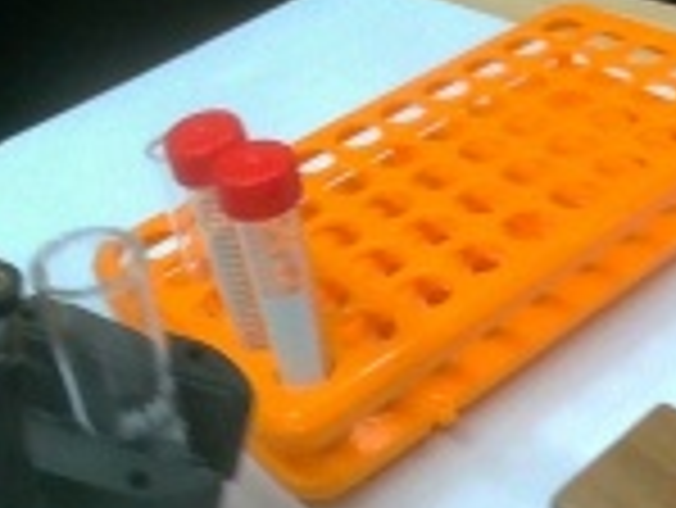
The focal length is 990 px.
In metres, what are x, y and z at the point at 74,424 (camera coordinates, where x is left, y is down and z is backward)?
(0.037, 0.024, -0.138)

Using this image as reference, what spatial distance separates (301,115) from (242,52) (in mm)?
94

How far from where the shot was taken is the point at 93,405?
5.45 inches

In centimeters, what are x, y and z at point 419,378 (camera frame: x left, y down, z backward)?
(-2.4, 3.7, -28.9)

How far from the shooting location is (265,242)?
24.2cm

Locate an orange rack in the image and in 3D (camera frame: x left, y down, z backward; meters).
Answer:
[542,197], at (-0.068, -0.018, -0.327)

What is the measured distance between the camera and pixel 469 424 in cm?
31.7

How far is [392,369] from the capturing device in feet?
0.914

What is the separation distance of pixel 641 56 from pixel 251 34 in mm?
265

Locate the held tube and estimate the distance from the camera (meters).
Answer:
(88, 324), 0.137 meters

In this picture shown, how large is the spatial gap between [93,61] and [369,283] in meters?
0.962

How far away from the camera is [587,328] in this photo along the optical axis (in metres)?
0.342

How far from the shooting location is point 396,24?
56.6 centimetres

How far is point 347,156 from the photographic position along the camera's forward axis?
1.211ft

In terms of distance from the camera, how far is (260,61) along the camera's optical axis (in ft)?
1.840

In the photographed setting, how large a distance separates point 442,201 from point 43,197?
23.1 centimetres
